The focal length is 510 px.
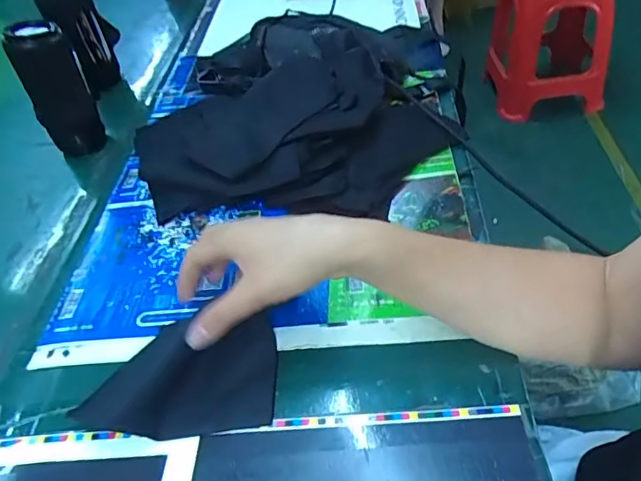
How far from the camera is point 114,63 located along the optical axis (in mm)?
739

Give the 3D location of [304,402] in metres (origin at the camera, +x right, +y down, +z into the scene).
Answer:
(-0.011, 0.115, 0.362)

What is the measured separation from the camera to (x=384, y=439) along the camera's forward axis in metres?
0.332

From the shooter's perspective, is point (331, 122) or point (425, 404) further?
point (331, 122)

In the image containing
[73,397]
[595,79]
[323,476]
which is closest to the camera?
[323,476]

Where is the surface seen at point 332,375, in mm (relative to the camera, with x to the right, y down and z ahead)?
(10, 100, 374)

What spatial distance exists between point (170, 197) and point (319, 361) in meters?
0.234

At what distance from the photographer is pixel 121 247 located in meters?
0.499

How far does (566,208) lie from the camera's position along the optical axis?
1.791 meters

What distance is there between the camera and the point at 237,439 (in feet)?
1.141

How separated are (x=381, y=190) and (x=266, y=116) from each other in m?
0.144

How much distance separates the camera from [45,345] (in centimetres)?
42.8

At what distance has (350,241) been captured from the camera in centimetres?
33.4

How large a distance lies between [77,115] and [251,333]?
1.176 ft

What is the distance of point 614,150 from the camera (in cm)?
151.1

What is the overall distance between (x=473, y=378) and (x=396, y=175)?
0.230 metres

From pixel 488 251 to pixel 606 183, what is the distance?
168.8 cm

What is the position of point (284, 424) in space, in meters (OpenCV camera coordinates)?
(-0.024, 0.127, 0.351)

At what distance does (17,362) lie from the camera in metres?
0.420

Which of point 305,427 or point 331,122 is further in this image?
point 331,122

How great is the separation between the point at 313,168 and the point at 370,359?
0.204m

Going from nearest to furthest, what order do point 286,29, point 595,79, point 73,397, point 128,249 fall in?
point 73,397
point 128,249
point 286,29
point 595,79

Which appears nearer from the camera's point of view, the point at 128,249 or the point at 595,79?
the point at 128,249
